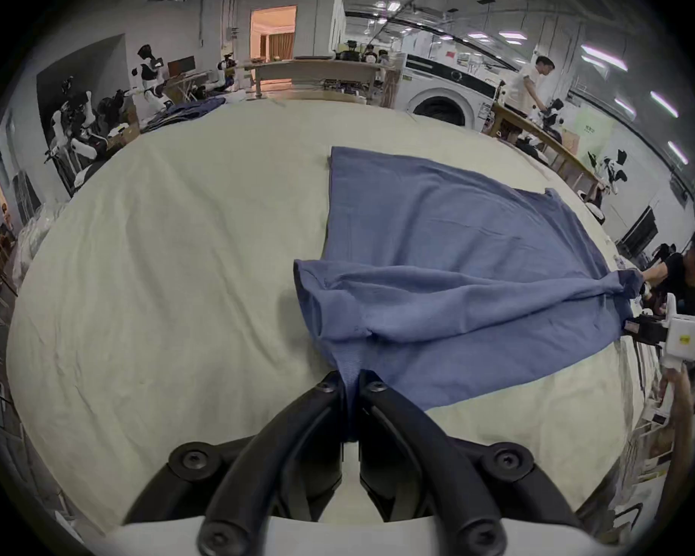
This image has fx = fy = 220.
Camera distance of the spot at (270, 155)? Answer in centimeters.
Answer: approximately 29.5 cm
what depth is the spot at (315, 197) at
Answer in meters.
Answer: approximately 0.241 m
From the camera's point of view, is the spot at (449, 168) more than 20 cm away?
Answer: yes
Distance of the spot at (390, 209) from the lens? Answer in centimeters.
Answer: approximately 23.5 cm
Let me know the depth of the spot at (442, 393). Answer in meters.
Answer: approximately 0.141 m
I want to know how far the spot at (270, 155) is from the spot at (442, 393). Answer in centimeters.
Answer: approximately 37.9 cm
